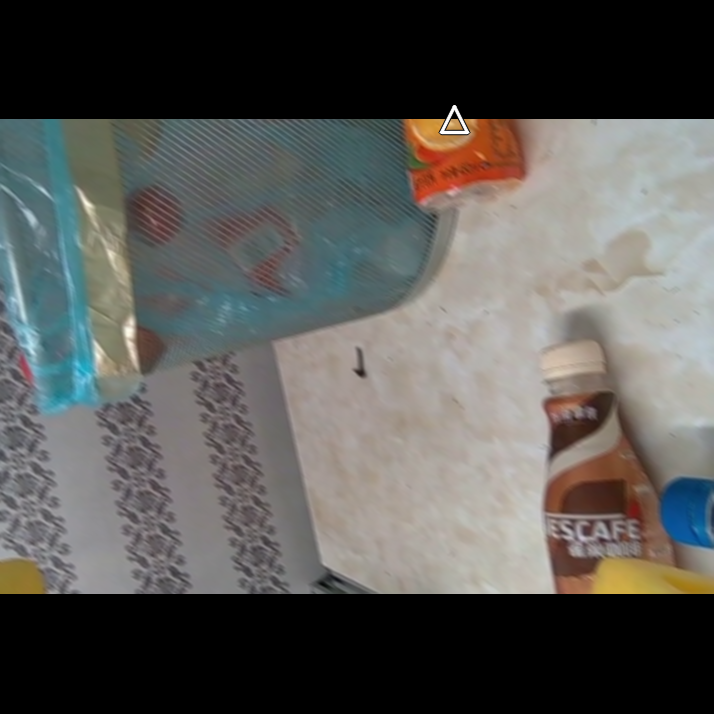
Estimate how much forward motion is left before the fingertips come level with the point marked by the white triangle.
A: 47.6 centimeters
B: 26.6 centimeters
B
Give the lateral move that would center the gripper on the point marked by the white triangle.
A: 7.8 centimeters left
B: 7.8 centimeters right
B
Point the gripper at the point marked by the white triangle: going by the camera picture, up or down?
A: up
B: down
A
